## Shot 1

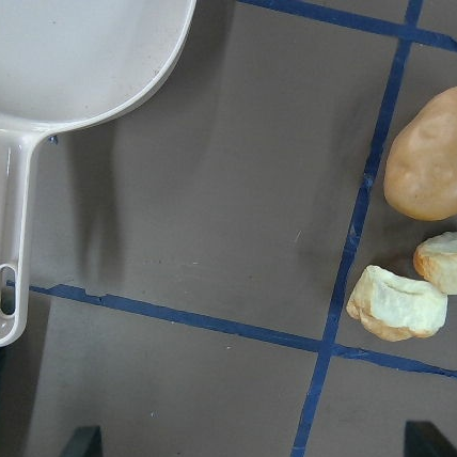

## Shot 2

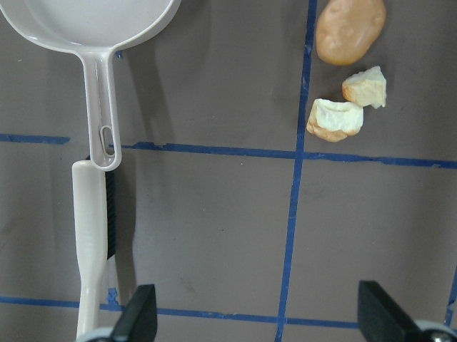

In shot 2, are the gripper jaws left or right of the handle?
Right
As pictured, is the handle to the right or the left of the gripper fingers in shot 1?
Left
